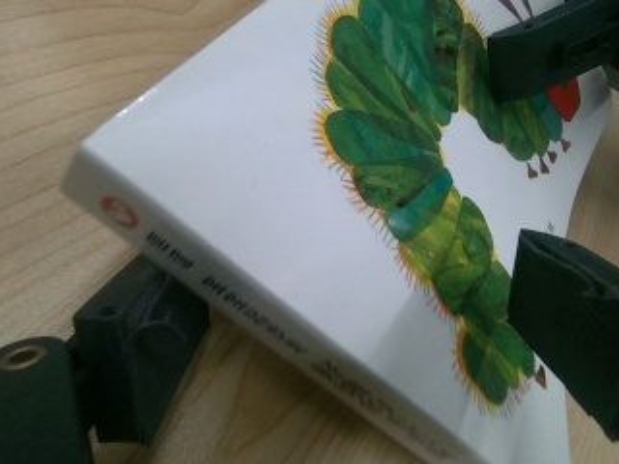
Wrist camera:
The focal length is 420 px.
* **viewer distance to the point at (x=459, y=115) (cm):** 13.0
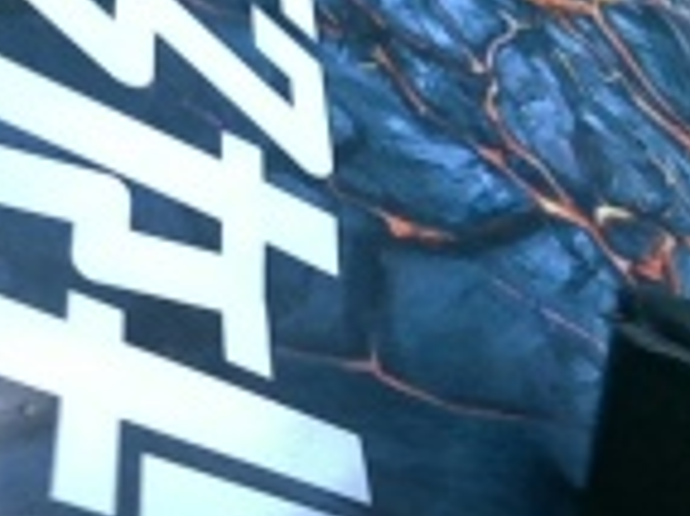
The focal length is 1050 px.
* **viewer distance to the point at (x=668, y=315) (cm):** 9.5
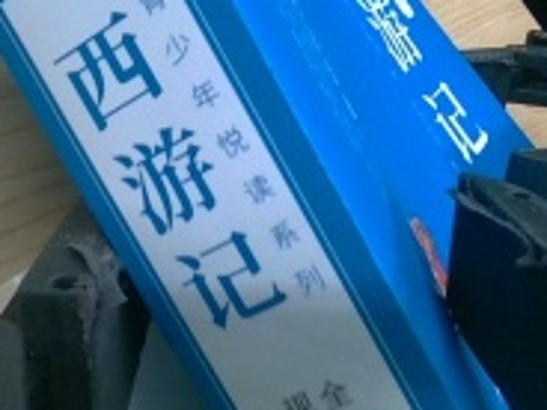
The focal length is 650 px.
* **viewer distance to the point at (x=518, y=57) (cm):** 22.8
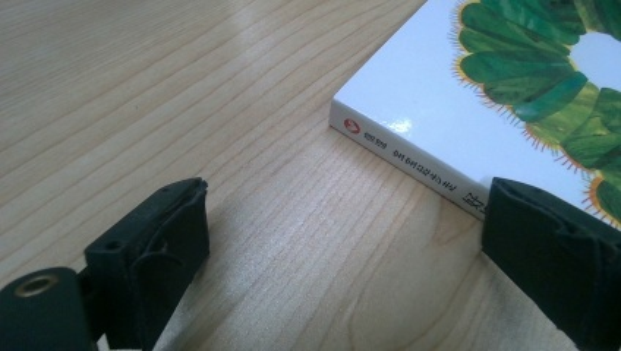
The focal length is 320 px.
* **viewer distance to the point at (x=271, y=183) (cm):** 11.2
